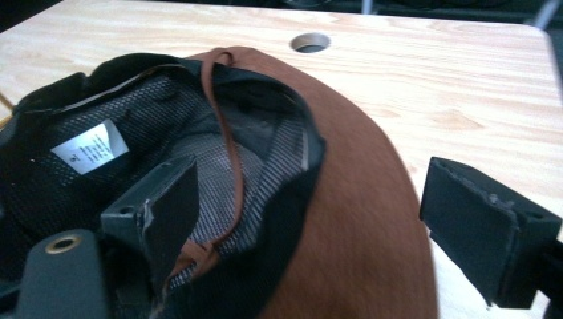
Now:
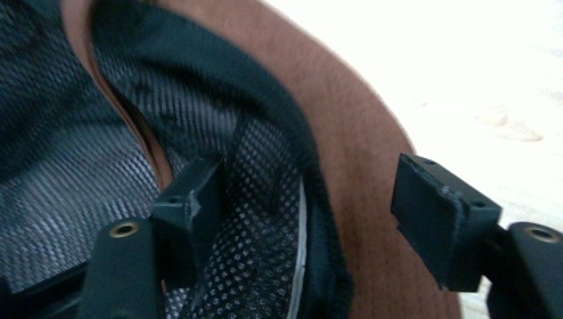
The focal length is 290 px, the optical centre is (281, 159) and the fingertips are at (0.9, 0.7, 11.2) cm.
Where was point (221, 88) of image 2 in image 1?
[263, 108]
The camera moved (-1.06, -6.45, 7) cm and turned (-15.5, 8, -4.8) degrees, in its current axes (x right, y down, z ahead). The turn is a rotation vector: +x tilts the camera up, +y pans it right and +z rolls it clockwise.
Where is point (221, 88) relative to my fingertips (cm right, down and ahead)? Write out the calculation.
Match in image 1: (263, 108)
Lens distortion: small
Corrected for the turn = (263, 108) rotated by (15.5, -8, 4.8) degrees = (226, 16)
Shift in y = 16 − 88 = -72 px
Pixels from centre = 16 − 159 = -143 px
Depth = (focal length × move down − pixels from centre × move ahead) / shift = (290 × (-6.45) − (-143) × 7) / (-72) = (-1870.5 − (-1001)) / (-72) = -869.5 / (-72) = 12.1 cm
Right of the camera = (x − centre x) × depth / focal length = (221 − 281) × 12.1 / 290 = -2.5 cm
Down from the camera = (y − centre y) × depth / focal length = (88 − 159) × 12.1 / 290 = -3.0 cm
From the fingertips = (right, down, depth) − fingertips = (-2.5, -3.0, 12.1) − (0.9, 0.7, 11.2) = (-3.4, -3.7, 0.9) cm
Between the fingers? no
